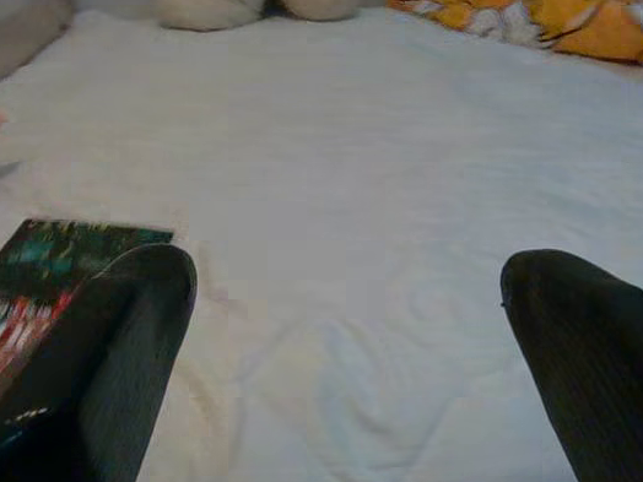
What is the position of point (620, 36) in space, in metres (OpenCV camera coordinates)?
(0.505, -0.347, 0.848)

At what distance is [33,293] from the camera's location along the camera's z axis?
0.359 m

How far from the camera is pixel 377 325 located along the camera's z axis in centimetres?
36.5

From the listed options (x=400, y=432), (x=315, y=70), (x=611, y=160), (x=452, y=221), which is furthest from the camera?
(x=315, y=70)

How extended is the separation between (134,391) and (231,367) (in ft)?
0.883

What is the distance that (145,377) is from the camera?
78 mm

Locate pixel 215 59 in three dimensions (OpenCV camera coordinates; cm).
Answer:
(-18.5, -31.5, 85.6)

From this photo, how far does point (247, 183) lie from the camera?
0.523 metres

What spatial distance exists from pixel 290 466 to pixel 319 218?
23.6 cm

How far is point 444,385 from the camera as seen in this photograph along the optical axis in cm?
32.7

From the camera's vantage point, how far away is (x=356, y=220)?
1.549ft

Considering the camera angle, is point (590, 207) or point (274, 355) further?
point (590, 207)

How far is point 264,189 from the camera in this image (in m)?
0.514

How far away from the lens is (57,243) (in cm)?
40.9

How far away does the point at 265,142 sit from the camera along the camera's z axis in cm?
60.4

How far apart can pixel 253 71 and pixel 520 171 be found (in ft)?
1.552

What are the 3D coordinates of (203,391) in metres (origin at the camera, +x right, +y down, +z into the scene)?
(-0.075, 0.095, 0.318)

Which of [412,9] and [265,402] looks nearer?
[265,402]

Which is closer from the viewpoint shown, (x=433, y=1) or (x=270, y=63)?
(x=270, y=63)

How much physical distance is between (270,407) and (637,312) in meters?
0.269

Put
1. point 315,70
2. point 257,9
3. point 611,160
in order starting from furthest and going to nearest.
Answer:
point 257,9 → point 315,70 → point 611,160

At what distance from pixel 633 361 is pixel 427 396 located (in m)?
0.268

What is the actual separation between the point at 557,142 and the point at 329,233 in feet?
1.085
